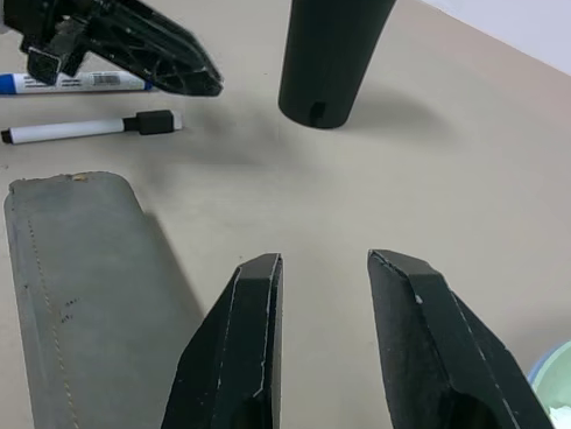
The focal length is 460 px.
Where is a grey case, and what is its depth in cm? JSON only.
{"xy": [111, 316], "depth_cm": 15.9}
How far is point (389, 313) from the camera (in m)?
0.084
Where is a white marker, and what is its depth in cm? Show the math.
Location: (160, 121)
Opposite edges: (1, 135), (181, 120)
Apparent span = sqrt((181 - 1)^2 + (135 - 120)^2) = 181 px
Real span: about 10.8 cm
Distance = focal length * real span / apparent span = 460 * 10.8 / 181 = 27.4 cm
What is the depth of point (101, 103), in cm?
32.5
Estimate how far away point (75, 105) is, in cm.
31.6
